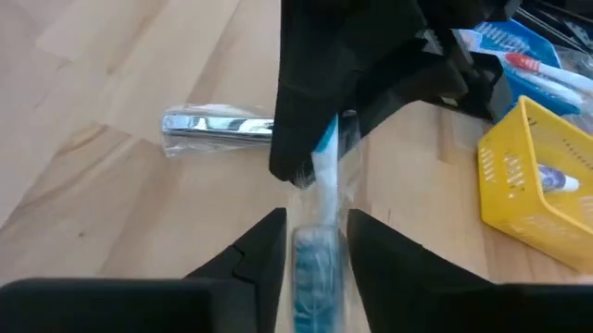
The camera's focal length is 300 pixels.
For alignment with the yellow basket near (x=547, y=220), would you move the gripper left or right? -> right
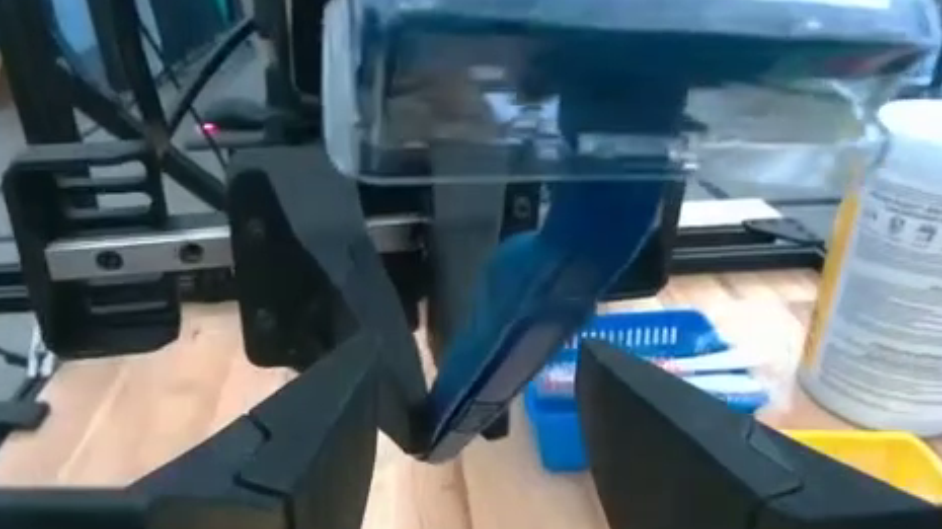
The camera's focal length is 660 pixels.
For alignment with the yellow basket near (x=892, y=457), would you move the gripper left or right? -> right
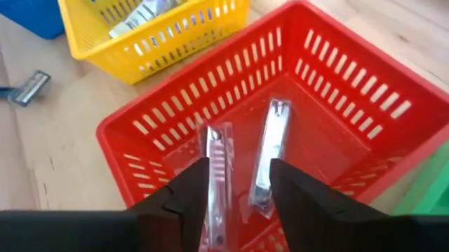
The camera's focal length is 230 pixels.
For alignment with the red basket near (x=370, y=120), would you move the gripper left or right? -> right
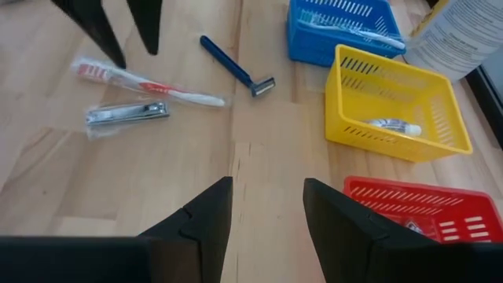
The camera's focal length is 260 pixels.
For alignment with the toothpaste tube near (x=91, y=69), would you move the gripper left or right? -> left
